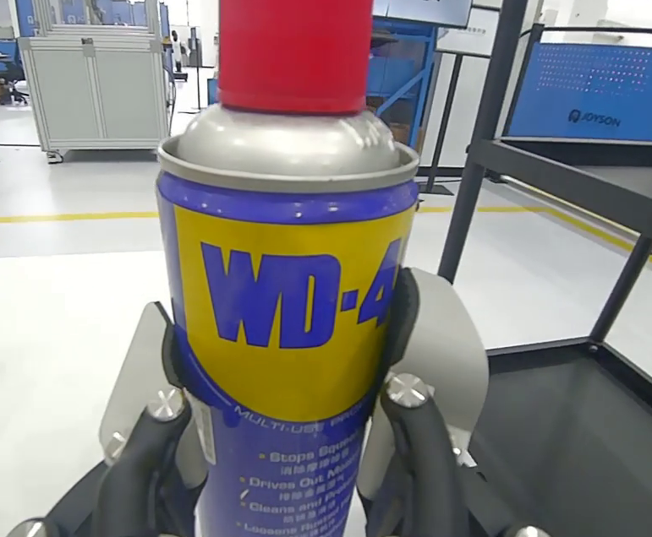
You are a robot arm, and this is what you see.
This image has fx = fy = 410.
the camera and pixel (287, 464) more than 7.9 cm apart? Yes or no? Yes
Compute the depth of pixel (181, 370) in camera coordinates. 10.1 cm
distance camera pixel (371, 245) 8.6 cm
